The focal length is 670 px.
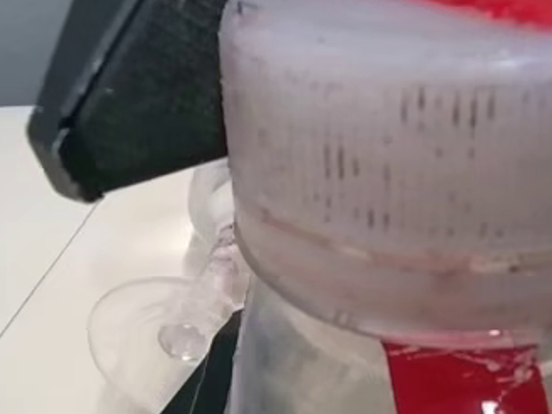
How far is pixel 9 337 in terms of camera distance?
330 millimetres

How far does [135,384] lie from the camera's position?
287 millimetres

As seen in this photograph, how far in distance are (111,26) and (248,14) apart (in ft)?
0.038

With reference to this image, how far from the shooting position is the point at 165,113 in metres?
0.063

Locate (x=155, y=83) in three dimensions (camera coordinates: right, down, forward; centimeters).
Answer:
(-1.0, -1.1, 6.2)

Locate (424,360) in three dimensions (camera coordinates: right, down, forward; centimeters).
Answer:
(1.3, 1.4, 5.7)

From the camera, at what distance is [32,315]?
1.127ft

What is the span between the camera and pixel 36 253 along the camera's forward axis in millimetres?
398

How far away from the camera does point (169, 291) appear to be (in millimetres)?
342

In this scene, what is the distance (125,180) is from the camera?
6.2 cm

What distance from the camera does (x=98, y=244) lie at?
39.7 centimetres

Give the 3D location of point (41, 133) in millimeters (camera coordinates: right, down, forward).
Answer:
(-20, -6, 60)

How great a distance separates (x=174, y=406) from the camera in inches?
2.85
